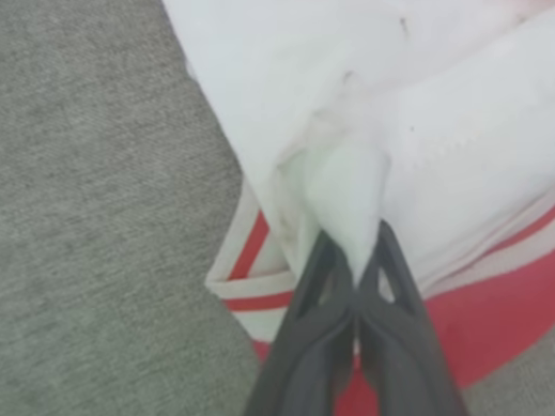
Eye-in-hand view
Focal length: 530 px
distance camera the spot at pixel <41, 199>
138 millimetres
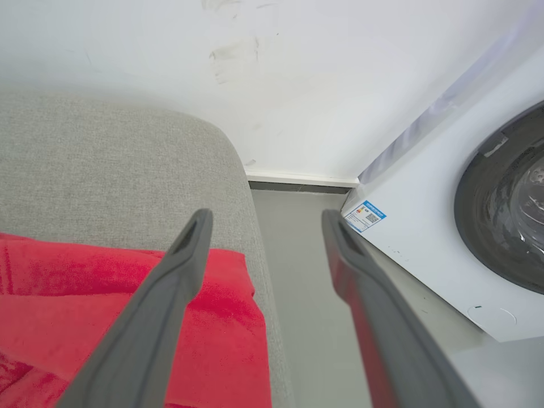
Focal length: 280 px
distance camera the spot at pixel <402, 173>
701 millimetres
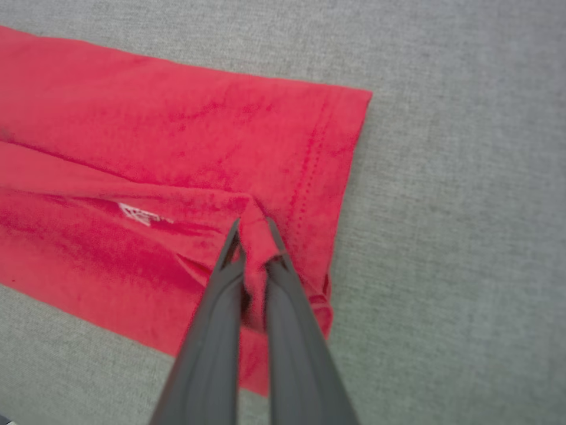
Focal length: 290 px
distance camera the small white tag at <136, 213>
125 millimetres
